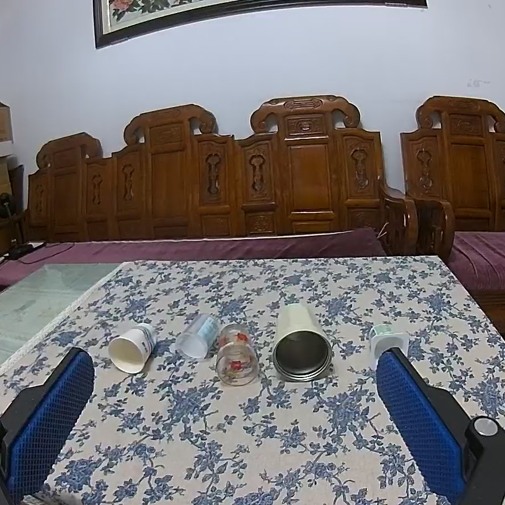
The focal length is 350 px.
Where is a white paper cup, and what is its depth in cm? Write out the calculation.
Location: (131, 349)
Edges: (125, 332), (144, 365)
Apparent size = √((144 − 125)² + (365 − 332)²) = 38 px
True size ≈ 6.4 cm
Depth = focal length × true size / apparent size = 350 × 6.4 / 38 = 58.9 cm
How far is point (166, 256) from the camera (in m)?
1.483
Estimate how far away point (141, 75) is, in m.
1.680
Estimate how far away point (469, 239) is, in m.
1.232
